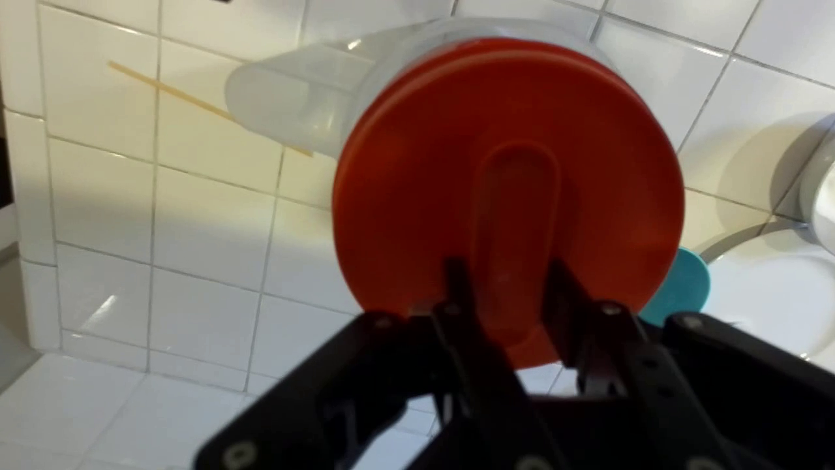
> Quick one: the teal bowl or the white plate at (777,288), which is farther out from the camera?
the white plate
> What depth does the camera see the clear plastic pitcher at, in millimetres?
roughly 401 millimeters
